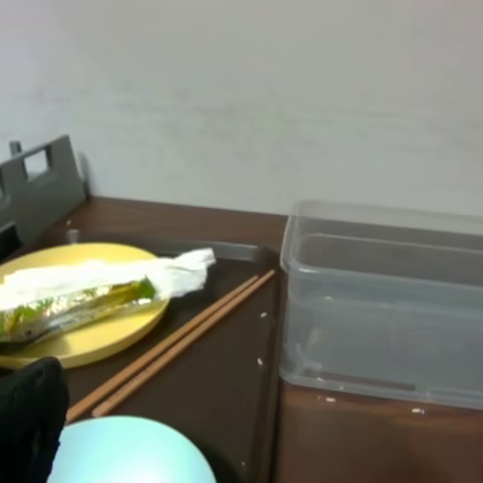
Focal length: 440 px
Input: Compared with the spot now at the image centre, does the plate seen at 86,344 slip out of the picture later or earlier when the camera turns right?
Output: Earlier.
Input: Suppose the image is mirrored across its vertical midline. Is the light blue bowl seen at 120,448 then left or right of centre?
Output: Right.
Input: Moving the plate seen at 86,344 the greatest distance sideways to touch a side border, which border, right or left, would it touch?
Output: Right.
